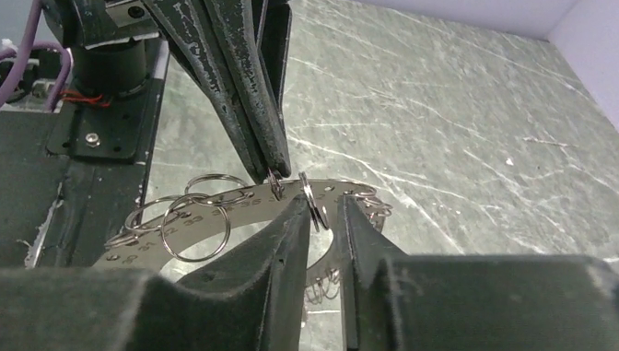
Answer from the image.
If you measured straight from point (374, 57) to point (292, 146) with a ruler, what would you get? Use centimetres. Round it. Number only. 23
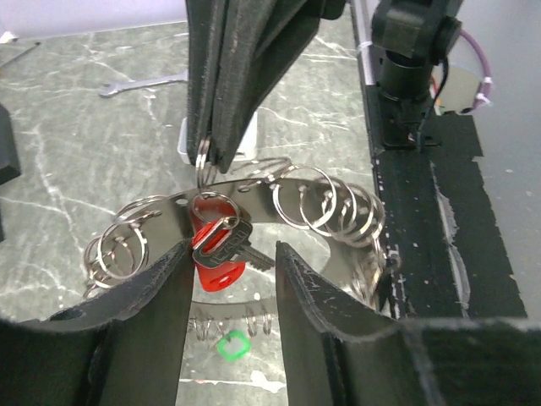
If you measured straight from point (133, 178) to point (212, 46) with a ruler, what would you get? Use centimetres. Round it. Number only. 42
